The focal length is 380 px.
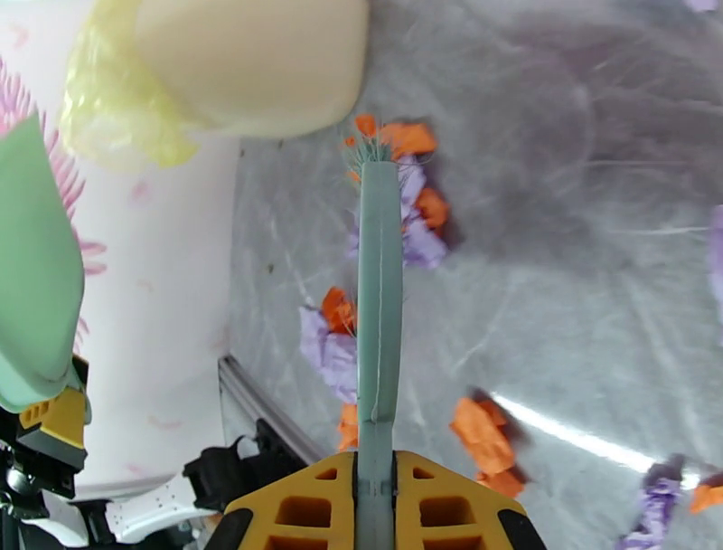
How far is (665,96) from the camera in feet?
0.460

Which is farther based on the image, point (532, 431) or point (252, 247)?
point (252, 247)

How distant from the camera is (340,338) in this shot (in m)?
0.349

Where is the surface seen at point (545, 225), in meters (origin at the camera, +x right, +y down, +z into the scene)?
(0.105, -0.030, 0.213)

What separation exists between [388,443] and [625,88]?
21.9cm

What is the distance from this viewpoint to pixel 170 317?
64.9cm

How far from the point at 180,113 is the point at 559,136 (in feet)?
0.913

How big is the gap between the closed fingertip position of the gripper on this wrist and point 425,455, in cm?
23.6

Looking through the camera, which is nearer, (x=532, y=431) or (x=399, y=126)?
(x=532, y=431)

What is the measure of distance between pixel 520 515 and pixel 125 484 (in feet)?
2.957

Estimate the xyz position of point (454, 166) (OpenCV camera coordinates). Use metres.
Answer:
(0.060, -0.079, 0.265)

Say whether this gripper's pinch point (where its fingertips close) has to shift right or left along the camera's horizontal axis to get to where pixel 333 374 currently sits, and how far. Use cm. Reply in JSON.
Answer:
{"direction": "left", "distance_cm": 3.8}

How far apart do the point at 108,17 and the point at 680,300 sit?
39.7cm

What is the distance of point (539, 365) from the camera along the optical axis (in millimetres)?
219

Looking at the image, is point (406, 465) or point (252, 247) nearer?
point (406, 465)

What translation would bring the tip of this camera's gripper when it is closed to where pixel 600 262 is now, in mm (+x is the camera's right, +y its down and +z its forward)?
(127, -56, 97)

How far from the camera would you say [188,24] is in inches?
8.22

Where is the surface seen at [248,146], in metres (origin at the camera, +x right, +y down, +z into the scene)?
(-0.198, -0.207, 0.564)

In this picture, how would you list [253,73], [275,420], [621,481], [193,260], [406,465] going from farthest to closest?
[193,260], [275,420], [253,73], [621,481], [406,465]

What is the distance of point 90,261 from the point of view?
1.738ft

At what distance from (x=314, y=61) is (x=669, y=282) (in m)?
0.316

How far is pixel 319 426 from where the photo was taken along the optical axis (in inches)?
16.94

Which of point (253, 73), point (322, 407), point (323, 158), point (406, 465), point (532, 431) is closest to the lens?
point (406, 465)

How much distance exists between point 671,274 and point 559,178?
0.089 meters

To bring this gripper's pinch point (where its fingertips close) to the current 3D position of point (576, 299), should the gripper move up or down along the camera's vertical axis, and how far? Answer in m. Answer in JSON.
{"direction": "up", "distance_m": 0.035}

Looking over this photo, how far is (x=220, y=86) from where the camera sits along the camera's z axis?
254 millimetres

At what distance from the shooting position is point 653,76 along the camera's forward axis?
0.143 metres
